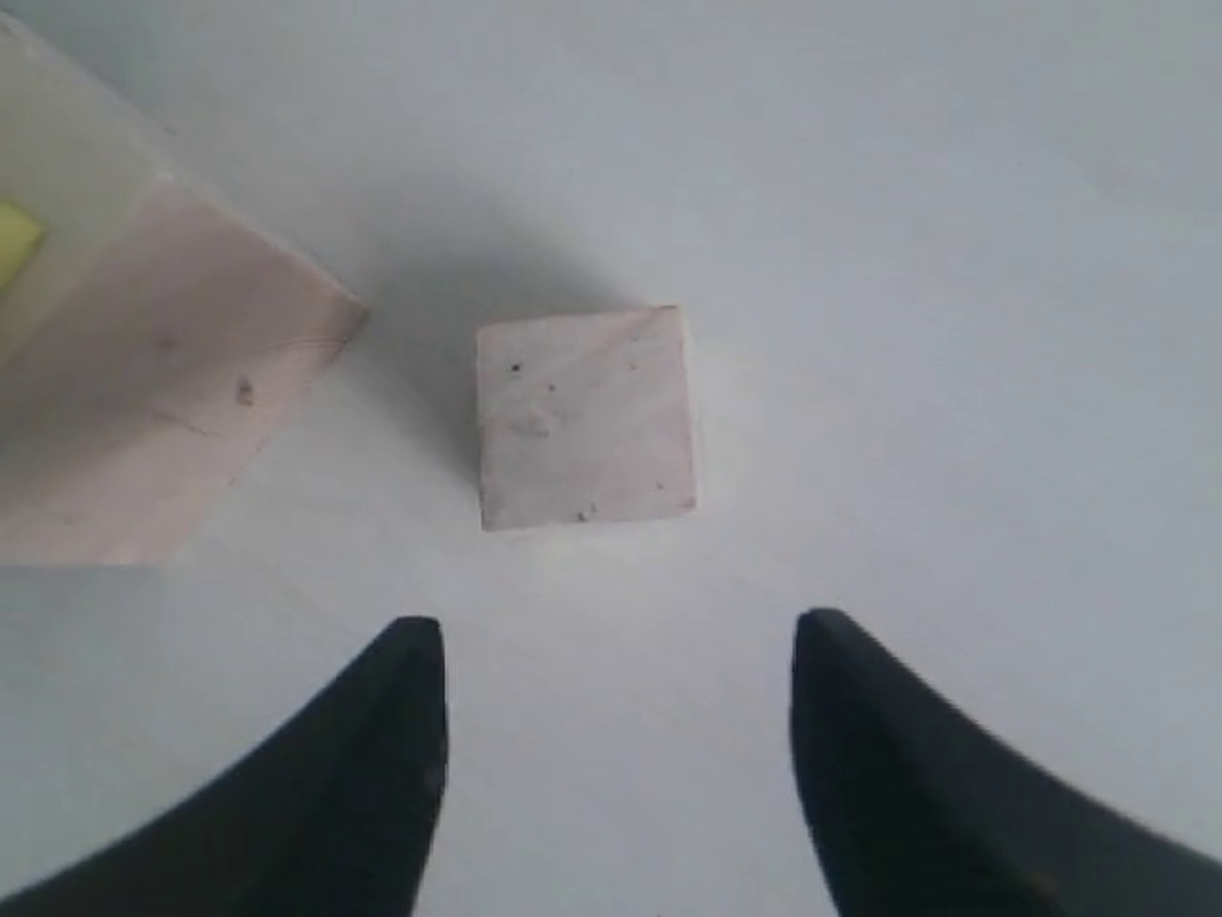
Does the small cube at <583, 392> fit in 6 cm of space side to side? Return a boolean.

True

